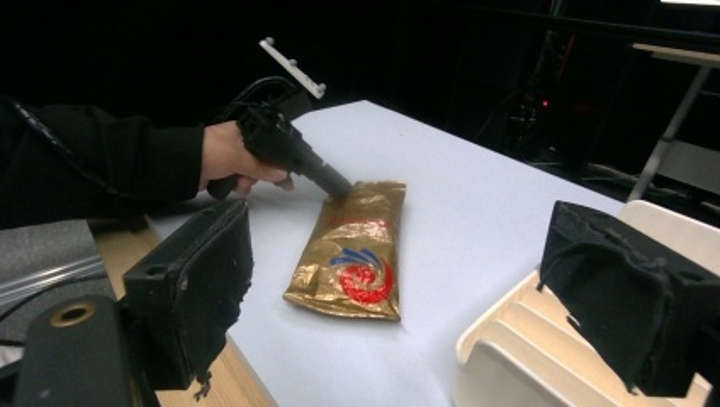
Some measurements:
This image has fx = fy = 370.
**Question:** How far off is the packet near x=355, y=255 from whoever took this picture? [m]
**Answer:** 0.331 meters

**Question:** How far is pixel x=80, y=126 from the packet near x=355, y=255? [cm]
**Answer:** 26.6 centimeters

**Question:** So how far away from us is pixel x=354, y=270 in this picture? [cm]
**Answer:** 31.7 centimeters

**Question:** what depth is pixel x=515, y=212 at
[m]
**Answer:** 0.454 meters

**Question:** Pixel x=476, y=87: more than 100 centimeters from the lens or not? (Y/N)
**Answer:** Y

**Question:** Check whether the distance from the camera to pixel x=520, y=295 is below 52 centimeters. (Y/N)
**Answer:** Y

